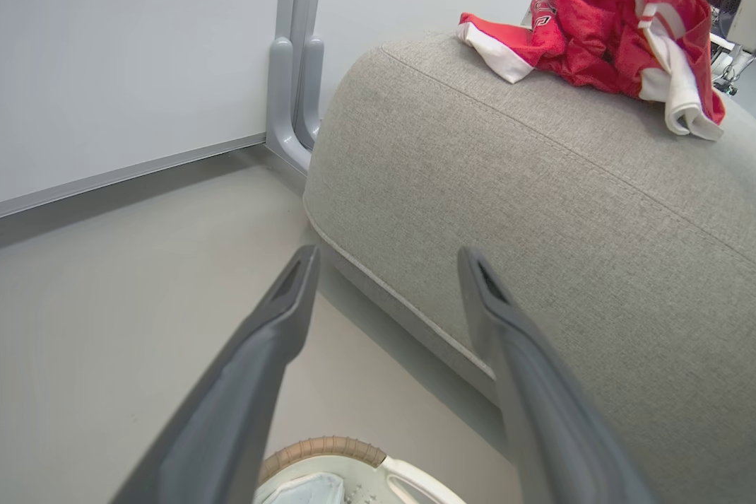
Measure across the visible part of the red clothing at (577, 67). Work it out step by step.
Actual size ≈ 16.9 cm
Opposite edges: (489, 67), (711, 67)
Apparent size = 711 - 489 = 222 px
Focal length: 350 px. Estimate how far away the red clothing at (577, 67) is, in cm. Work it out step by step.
Distance = focal length * actual size / apparent size = 350 * 16.9 / 222 = 26.6 cm
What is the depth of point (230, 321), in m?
0.425
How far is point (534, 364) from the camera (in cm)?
6.9
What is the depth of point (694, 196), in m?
0.236
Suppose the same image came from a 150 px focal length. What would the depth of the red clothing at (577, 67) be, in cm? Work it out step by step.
Distance = focal length * actual size / apparent size = 150 * 16.9 / 222 = 11.4 cm
